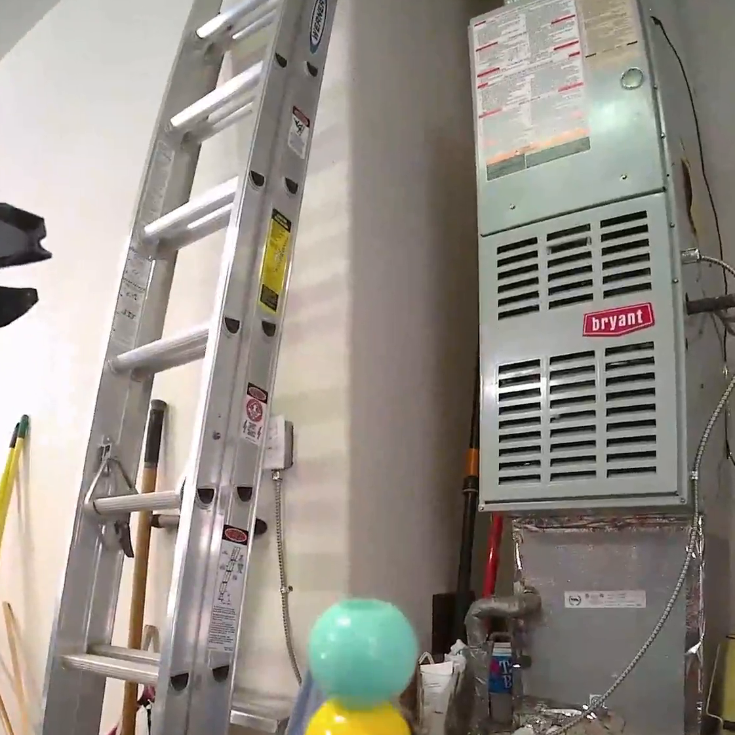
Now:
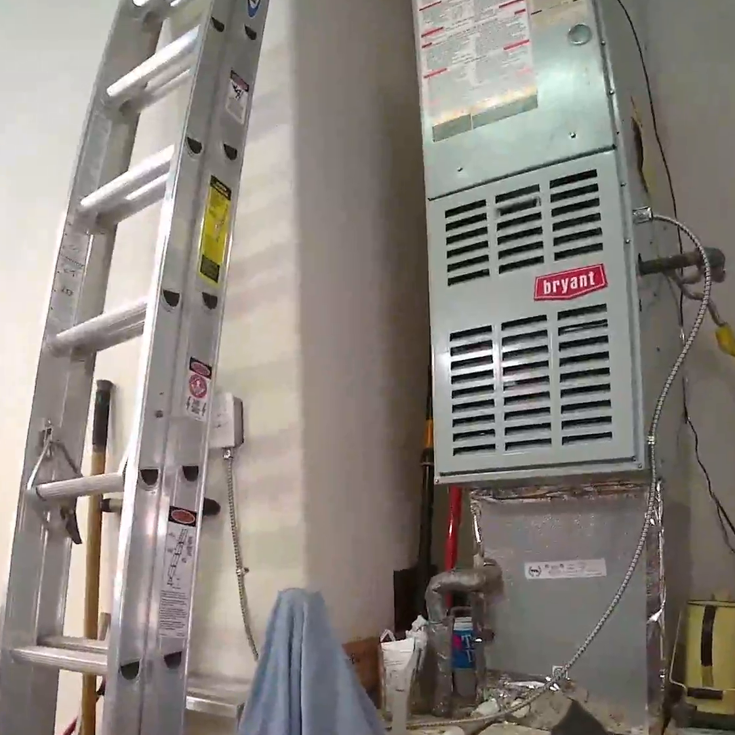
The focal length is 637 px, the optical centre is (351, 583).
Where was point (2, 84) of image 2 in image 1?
[64, 107]
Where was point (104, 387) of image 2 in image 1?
[158, 407]
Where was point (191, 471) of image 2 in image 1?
[244, 492]
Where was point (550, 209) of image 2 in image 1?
[600, 248]
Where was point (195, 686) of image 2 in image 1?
[237, 700]
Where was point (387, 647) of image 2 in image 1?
[426, 669]
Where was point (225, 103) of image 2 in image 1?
[287, 138]
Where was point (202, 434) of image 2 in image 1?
[256, 456]
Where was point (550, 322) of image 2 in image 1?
[597, 357]
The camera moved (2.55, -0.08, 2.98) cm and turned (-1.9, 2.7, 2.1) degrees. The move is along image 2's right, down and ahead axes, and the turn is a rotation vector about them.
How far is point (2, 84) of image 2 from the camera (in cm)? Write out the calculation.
Same point in image 1: (64, 107)
Lens distortion: too large to triangulate
Depth by eye ≈ 183.8 cm
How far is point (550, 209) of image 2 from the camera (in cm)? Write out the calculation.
Same point in image 1: (600, 248)
Lens distortion: too large to triangulate
Depth by eye ≈ 98.2 cm
